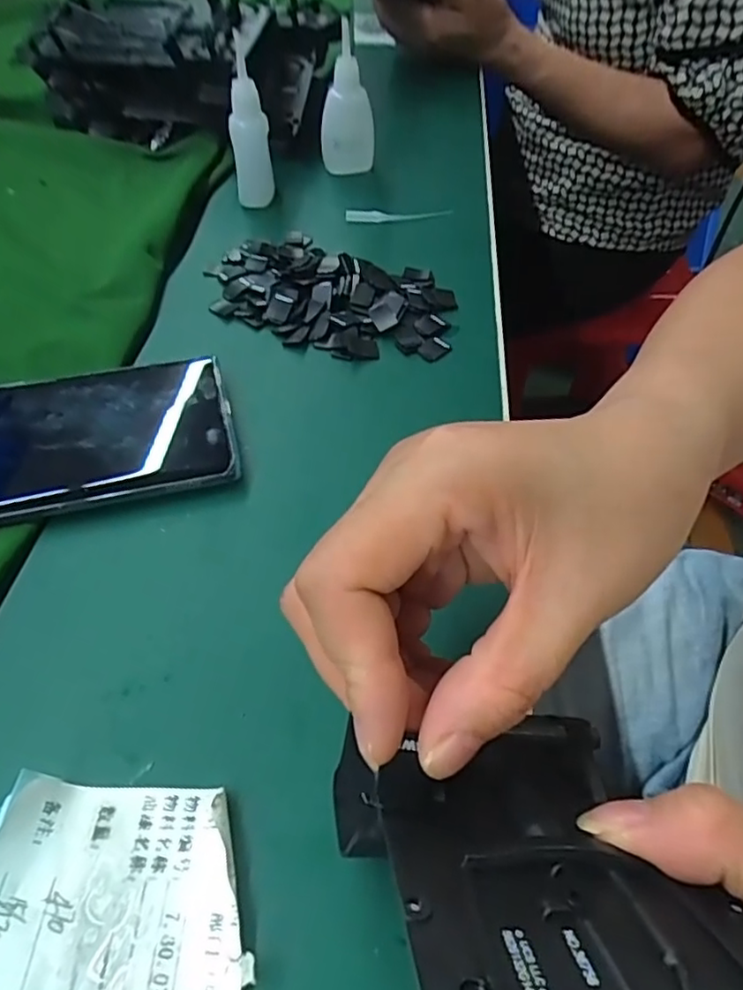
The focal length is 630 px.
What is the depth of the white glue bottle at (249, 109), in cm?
36.8
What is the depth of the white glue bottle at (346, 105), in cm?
40.8
